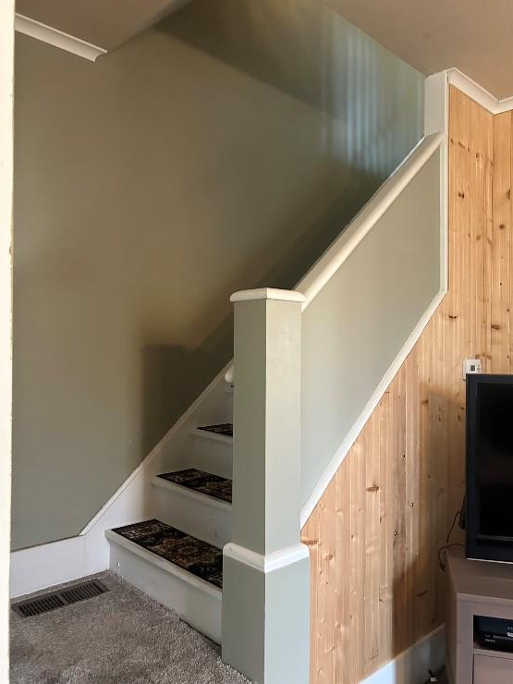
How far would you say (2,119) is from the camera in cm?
58

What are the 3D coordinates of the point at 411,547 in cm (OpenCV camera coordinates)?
(59, 78, 203)

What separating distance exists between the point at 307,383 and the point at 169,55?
176 cm

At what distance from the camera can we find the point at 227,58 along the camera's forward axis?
273 cm

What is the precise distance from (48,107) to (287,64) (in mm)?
1581

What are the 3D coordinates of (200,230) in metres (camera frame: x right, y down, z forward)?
(-0.27, -0.54, 2.57)

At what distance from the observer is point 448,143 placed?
2.17 metres

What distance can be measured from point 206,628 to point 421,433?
1.04 metres

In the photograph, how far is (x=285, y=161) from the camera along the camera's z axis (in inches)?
119

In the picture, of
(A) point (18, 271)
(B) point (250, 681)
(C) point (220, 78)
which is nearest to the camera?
(B) point (250, 681)

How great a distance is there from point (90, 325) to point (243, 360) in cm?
94

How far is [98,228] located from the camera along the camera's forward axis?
2184mm

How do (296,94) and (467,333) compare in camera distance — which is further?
(296,94)

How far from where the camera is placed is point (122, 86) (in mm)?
2260

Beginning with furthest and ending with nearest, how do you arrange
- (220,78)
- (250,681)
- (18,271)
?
(220,78), (18,271), (250,681)

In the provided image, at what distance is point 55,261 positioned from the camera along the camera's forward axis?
2.07 m

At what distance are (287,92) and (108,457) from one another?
2226 mm

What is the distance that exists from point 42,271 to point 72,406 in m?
0.54

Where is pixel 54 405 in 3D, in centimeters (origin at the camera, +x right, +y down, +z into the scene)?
(-78, 25, 206)

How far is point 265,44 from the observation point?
2944 millimetres

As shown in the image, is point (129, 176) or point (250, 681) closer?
point (250, 681)

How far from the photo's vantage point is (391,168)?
12.2 ft

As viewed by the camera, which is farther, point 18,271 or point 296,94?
point 296,94
